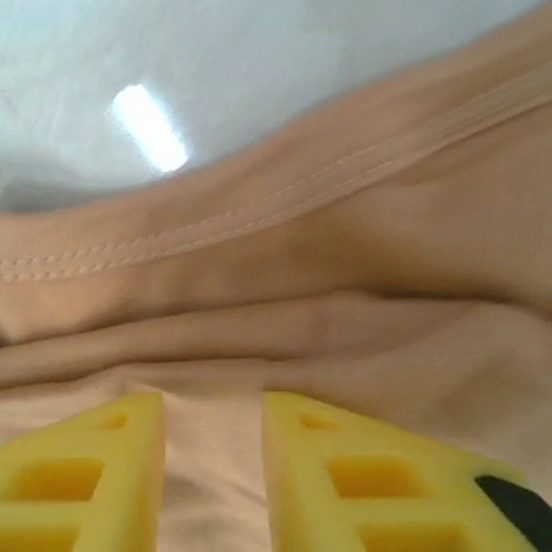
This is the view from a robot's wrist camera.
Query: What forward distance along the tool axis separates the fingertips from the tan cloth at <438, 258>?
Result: roughly 9 mm
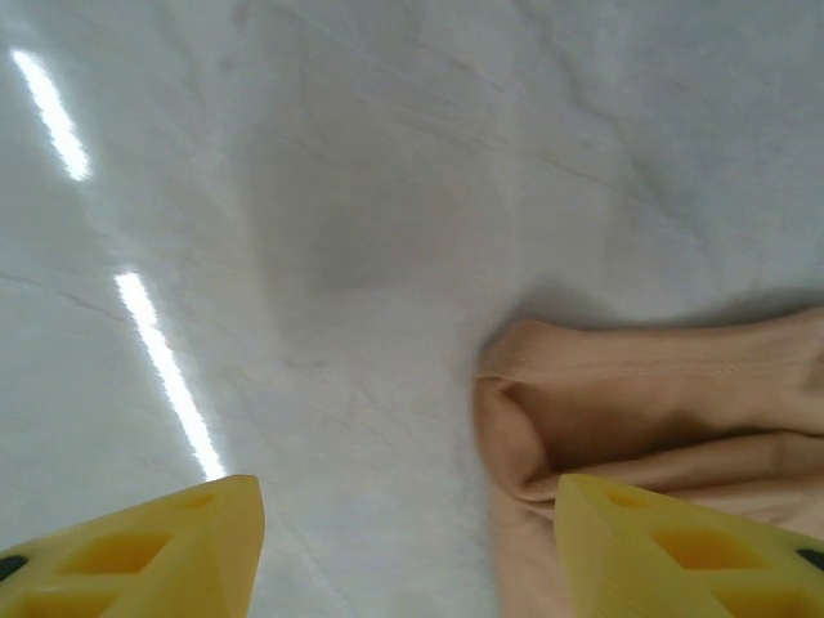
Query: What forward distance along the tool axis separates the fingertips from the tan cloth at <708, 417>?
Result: roughly 44 mm
